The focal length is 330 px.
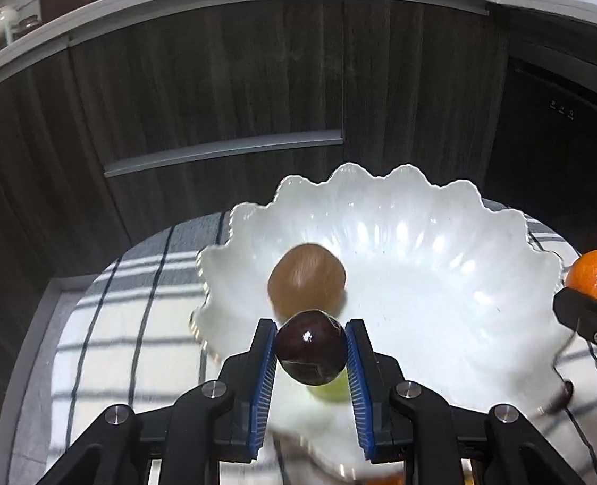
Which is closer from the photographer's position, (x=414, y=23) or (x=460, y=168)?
(x=414, y=23)

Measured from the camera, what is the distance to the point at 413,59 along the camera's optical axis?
2.002ft

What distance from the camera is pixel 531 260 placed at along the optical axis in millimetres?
230

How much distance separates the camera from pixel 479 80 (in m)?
0.643

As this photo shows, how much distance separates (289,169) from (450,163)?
0.432 m

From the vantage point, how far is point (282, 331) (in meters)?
0.111

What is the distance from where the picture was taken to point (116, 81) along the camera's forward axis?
56.5 cm

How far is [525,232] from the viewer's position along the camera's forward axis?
242 mm

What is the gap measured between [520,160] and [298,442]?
2.537ft

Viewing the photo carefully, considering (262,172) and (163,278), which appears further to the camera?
(262,172)

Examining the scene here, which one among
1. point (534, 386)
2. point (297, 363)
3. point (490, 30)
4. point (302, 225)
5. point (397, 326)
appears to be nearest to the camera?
point (297, 363)

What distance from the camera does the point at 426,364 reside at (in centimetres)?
22.4

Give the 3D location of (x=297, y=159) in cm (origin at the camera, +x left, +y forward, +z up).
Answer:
(0.3, 75.0, 19.4)

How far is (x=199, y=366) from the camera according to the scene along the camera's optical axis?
241mm

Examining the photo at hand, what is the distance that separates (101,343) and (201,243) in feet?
0.522

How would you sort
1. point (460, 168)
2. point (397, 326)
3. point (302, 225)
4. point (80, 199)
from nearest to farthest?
point (397, 326) → point (302, 225) → point (80, 199) → point (460, 168)

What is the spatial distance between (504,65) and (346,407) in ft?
2.642

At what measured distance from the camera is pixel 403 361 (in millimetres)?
228

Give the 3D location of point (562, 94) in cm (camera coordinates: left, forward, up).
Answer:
(-51.3, 43.2, 29.3)

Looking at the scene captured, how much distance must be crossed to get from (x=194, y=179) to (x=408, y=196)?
0.569 m

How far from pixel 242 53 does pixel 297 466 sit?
676 millimetres

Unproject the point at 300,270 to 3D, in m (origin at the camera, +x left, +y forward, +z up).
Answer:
(-0.001, 0.242, -0.020)

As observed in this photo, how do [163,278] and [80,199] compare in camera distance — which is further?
[80,199]
